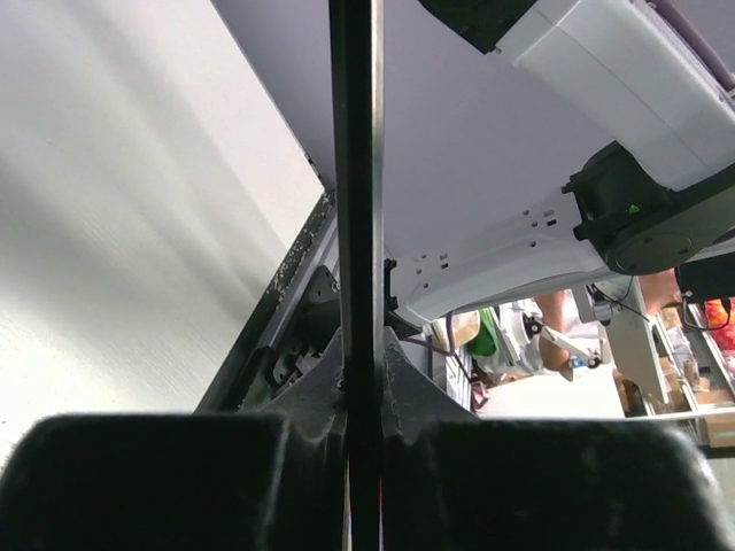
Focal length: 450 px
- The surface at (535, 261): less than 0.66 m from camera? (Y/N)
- Y
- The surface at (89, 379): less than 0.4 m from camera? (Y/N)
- Y
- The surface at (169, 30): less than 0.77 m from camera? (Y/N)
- Y
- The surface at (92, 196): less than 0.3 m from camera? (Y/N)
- N
